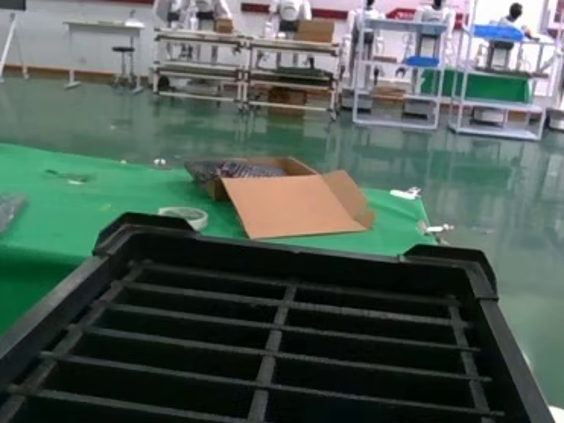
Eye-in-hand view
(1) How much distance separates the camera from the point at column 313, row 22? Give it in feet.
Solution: 18.9
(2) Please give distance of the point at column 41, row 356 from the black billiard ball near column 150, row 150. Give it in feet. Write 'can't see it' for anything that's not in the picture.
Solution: can't see it
